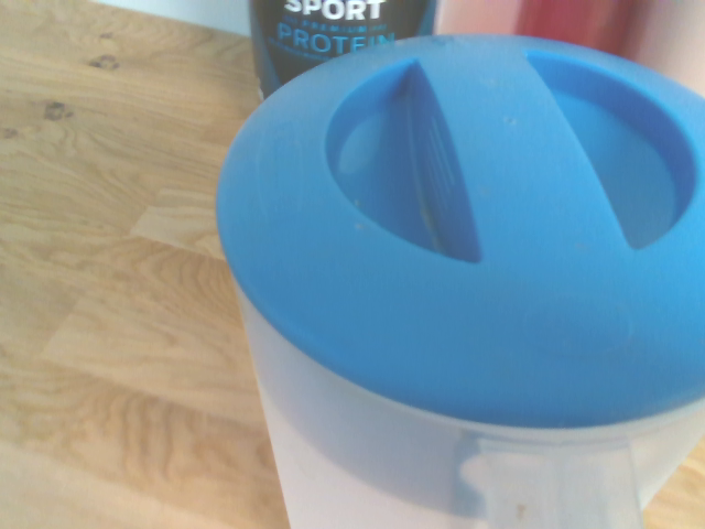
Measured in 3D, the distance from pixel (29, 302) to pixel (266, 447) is 17 centimeters.
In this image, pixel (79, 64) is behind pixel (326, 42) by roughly 14 centimeters.
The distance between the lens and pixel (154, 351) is 38 centimeters.
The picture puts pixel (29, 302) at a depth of 40 centimeters.
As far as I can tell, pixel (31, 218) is 44 centimeters from the camera.
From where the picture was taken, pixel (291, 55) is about 42 centimeters away.
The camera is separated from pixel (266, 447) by 35 centimeters.
